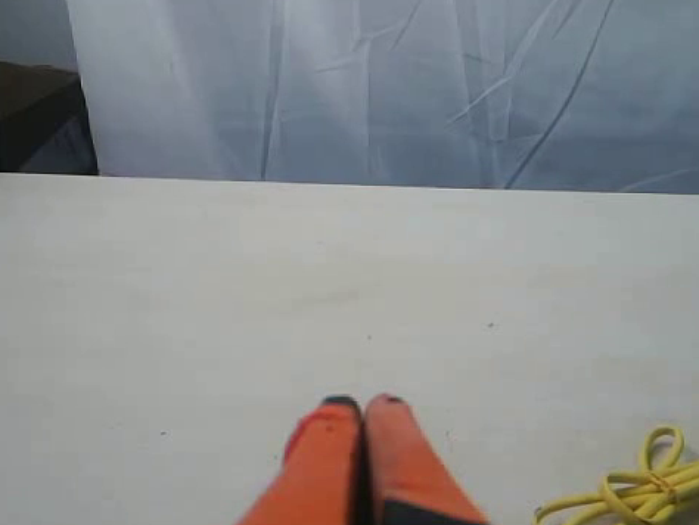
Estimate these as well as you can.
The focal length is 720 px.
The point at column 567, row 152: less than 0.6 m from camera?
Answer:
No
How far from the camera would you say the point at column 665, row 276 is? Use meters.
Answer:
Approximately 0.549 m
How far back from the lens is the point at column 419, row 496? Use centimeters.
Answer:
Approximately 8.5 cm
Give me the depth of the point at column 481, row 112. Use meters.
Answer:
Approximately 0.816 m
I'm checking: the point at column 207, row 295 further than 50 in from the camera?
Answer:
No
